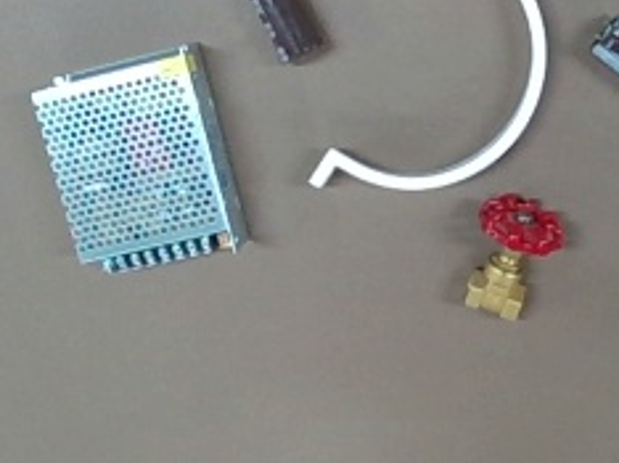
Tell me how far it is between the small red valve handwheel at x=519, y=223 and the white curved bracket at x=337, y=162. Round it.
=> 0.12 meters
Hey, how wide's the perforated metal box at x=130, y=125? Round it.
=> 0.10 meters
